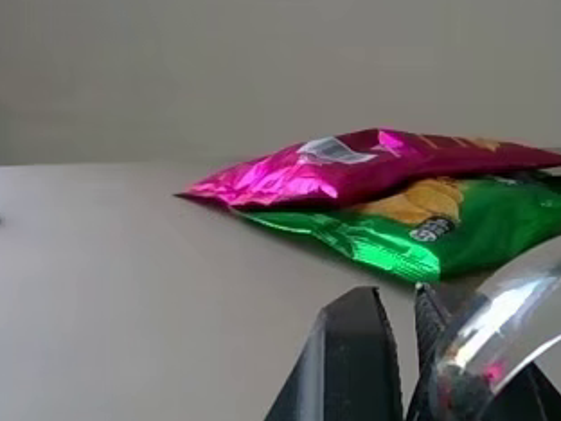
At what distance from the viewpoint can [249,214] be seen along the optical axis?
0.369m

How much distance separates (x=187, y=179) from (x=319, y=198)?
0.444 feet

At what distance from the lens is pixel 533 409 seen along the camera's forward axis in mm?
67

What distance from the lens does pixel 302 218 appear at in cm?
34.4

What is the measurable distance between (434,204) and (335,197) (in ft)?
0.150

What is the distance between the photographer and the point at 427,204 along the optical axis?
32.7cm

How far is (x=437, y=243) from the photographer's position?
0.984ft

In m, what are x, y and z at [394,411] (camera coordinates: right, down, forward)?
(0.011, 0.019, 0.065)

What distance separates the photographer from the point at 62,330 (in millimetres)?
248

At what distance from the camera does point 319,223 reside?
0.336 meters

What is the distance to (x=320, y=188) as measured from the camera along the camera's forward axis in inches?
13.30

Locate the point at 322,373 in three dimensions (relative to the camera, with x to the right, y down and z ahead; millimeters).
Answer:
(4, 16, 69)

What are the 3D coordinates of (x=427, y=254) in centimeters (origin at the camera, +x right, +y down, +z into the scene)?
(6.2, 1.9, 29.7)

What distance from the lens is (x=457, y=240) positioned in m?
0.306
